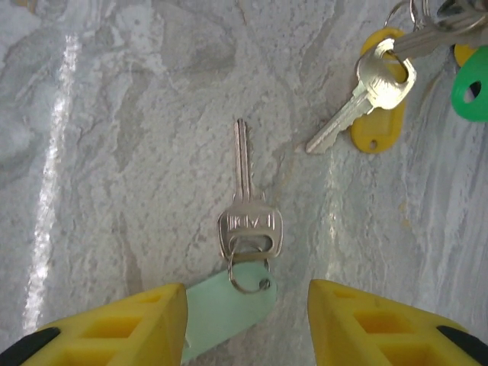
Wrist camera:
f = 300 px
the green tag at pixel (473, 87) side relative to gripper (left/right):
right
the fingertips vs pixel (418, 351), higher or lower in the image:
higher
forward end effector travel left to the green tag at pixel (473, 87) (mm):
15
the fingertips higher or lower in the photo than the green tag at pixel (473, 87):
lower
